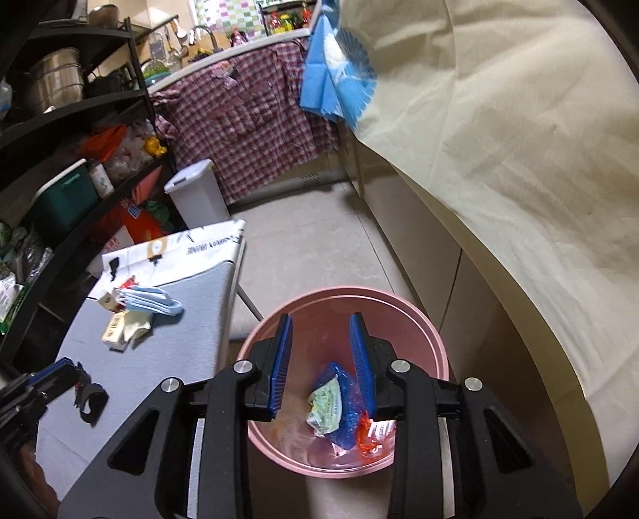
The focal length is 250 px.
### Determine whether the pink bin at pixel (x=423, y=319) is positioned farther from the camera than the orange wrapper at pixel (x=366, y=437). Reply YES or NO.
NO

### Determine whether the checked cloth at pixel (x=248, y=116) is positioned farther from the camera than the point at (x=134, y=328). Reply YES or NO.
YES

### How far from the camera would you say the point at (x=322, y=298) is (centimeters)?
35.0 centimeters

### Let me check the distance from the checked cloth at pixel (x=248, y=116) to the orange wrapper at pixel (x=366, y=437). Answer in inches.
47.2 inches

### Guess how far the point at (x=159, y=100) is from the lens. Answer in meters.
0.771 meters

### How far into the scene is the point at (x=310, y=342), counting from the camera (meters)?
0.380 meters

